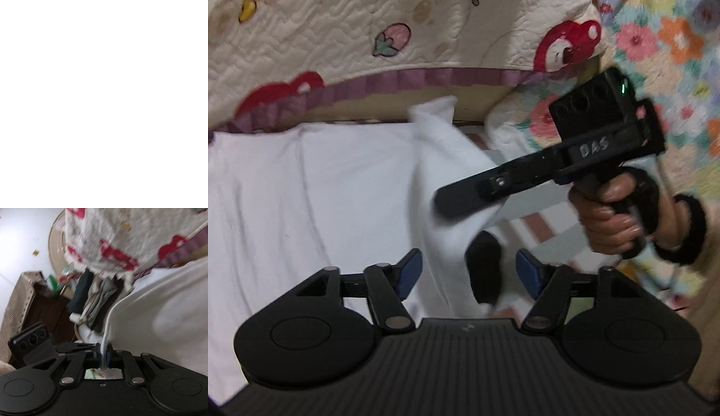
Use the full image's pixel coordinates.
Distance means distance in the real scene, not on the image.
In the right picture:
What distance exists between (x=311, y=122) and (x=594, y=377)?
0.535m

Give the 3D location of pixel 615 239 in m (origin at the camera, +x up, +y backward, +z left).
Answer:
(-0.034, -0.178, -0.129)

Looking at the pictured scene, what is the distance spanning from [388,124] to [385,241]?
295 millimetres

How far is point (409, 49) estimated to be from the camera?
39.2 centimetres

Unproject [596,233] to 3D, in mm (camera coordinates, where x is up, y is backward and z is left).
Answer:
(-30, -192, -116)

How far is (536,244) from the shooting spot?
458 millimetres

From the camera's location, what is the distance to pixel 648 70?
506mm

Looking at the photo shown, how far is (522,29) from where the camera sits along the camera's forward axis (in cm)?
45.8

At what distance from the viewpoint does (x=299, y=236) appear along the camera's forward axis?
267 millimetres

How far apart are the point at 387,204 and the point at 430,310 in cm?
18.1

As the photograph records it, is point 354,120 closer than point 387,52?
No

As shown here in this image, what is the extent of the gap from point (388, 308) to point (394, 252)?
274 mm

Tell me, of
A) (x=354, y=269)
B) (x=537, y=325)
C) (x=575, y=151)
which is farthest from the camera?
(x=354, y=269)

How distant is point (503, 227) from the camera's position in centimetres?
45.1

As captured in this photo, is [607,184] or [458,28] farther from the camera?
[458,28]

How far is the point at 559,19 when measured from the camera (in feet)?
1.454

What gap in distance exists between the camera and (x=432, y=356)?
0.158 feet

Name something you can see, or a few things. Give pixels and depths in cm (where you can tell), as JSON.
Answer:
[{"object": "quilted cartoon-print blanket", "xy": [407, 35], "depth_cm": 36.6}, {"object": "floral quilt", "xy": [672, 48]}]
